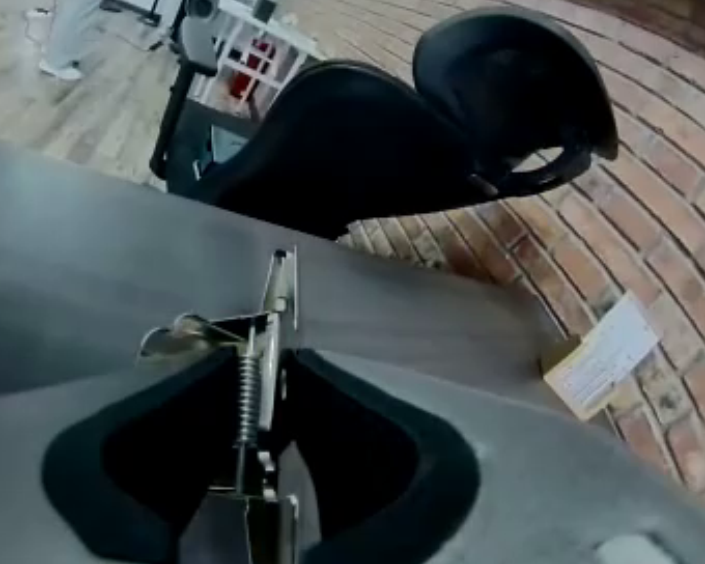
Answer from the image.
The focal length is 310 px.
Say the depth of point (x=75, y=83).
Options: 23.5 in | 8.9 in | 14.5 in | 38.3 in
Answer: 38.3 in
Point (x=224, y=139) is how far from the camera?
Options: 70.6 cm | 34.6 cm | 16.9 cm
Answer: 70.6 cm
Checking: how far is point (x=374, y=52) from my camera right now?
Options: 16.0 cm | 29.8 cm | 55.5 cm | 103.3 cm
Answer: 103.3 cm
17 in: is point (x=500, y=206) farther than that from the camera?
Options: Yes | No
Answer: Yes
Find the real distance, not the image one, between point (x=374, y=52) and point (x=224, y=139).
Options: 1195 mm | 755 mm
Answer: 755 mm
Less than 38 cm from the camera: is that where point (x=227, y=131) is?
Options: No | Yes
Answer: No
